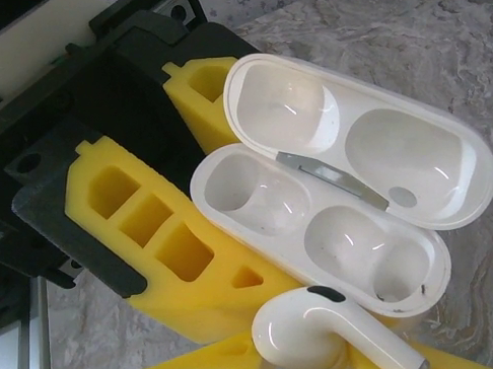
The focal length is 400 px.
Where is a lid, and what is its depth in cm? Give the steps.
Pixel: (391, 149)
Edge pixels: (228, 75), (491, 197)
Size in pixels = √((491 - 228)² + (197 - 75)²) = 290 px
Actual size ≈ 5.9 cm
Depth = focal length × actual size / size in pixels = 400 × 5.9 / 290 = 8.1 cm
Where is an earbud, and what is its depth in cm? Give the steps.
Pixel: (302, 326)
Edge pixels: (258, 312), (429, 367)
Size in pixels = √((429 - 258)² + (367 - 312)²) = 180 px
Actual size ≈ 3.1 cm
Depth = focal length × actual size / size in pixels = 400 × 3.1 / 180 = 6.9 cm
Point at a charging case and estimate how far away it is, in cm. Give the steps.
Pixel: (346, 172)
Edge pixels: (299, 280), (379, 88)
Size in pixels = √((379 - 299)² + (280 - 88)²) = 208 px
Actual size ≈ 4.2 cm
Depth = focal length × actual size / size in pixels = 400 × 4.2 / 208 = 8.1 cm
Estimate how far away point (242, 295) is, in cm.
7.7
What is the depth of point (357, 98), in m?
0.08
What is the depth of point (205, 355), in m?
0.08
